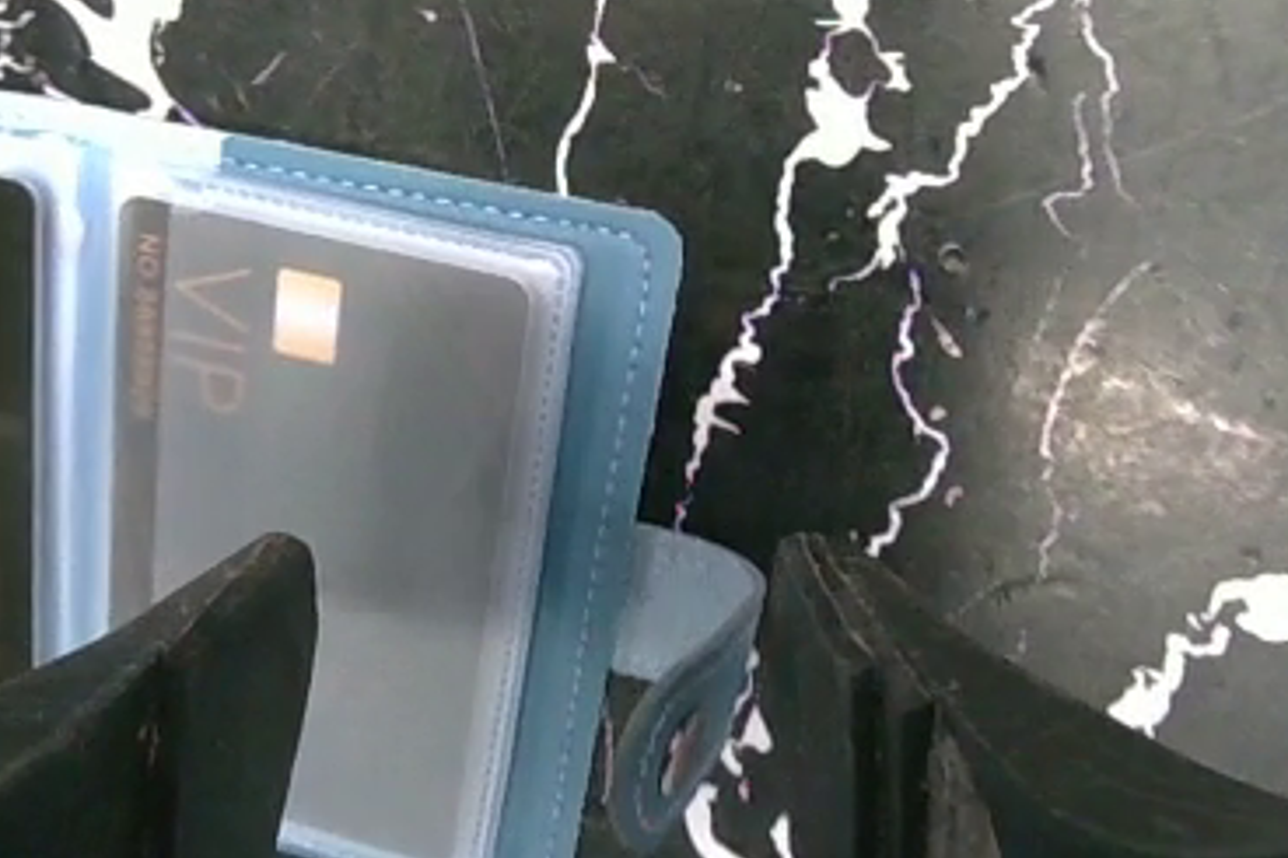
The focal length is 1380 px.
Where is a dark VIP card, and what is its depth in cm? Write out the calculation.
Position in the image: (327, 390)
Endpoints: (112, 523), (518, 540)
Size in the image = sqrt((518 - 112)**2 + (540 - 523)**2) = 406 px
Real size ~ 5.4 cm
Depth = focal length * real size / size in the image = 1380 * 5.4 / 406 = 18.4 cm
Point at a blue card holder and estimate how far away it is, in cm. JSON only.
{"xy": [390, 362], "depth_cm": 16.9}
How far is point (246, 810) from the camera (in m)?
0.109
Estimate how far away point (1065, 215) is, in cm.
15.8
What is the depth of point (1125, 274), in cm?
15.9
